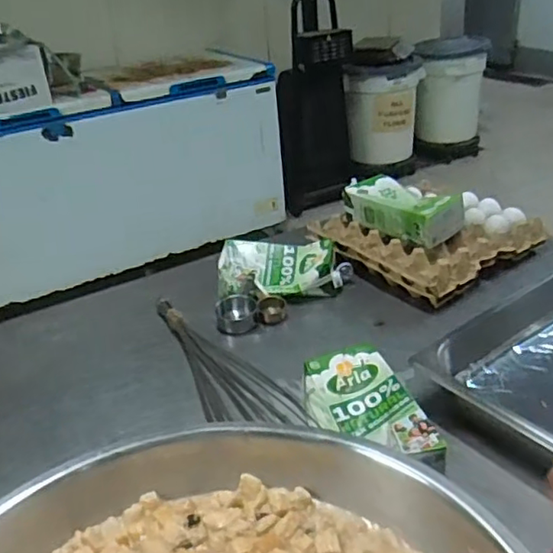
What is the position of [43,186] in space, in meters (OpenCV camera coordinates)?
(-0.854, -0.330, 2.250)

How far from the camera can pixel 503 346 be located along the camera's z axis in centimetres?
78.8

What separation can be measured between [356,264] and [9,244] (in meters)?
1.713

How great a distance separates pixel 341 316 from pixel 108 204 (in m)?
1.698

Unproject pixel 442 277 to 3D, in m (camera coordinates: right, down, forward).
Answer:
(0.241, 0.002, 0.885)

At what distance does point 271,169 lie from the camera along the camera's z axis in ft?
8.536

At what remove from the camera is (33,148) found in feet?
7.129

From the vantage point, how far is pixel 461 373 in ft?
2.528

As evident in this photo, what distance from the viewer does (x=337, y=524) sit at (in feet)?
1.634

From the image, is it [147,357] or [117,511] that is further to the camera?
[147,357]

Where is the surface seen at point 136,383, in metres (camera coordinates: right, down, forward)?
(-0.185, 0.141, 0.810)

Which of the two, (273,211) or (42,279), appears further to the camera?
(273,211)

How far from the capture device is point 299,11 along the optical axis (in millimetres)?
2672

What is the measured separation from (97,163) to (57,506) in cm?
194.4

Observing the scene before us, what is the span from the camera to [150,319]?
91.4 centimetres

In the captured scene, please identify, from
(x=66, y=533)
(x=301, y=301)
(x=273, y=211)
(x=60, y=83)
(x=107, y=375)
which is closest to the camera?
(x=66, y=533)

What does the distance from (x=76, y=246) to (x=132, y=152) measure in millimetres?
428

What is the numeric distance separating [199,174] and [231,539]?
2136mm

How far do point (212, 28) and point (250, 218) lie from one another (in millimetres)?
893

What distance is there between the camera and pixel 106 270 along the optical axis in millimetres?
2489

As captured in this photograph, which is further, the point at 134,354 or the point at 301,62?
the point at 301,62

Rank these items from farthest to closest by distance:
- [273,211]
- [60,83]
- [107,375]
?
[273,211] > [60,83] > [107,375]

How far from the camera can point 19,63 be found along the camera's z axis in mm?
2083
